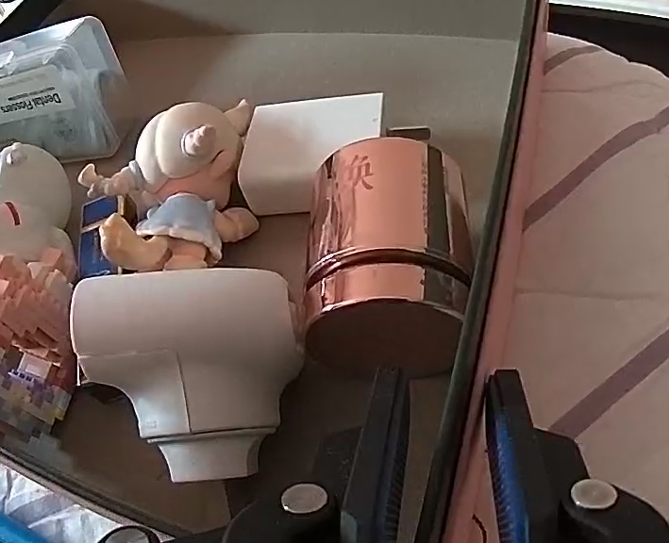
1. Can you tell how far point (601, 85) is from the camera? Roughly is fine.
Approximately 8 inches
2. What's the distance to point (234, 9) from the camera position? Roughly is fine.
Approximately 11 inches
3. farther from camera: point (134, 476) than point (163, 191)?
No
